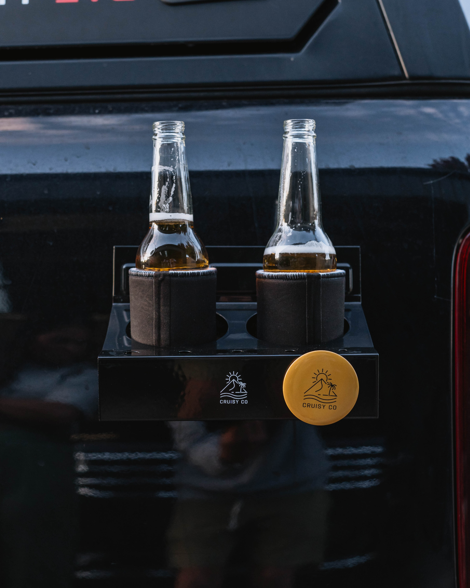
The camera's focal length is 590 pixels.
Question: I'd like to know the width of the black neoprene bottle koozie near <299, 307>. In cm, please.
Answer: 7.1 cm

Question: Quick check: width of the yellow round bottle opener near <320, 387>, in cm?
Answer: 5.9 cm

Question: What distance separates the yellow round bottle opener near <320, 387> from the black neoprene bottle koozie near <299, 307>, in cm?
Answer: 6.8 cm

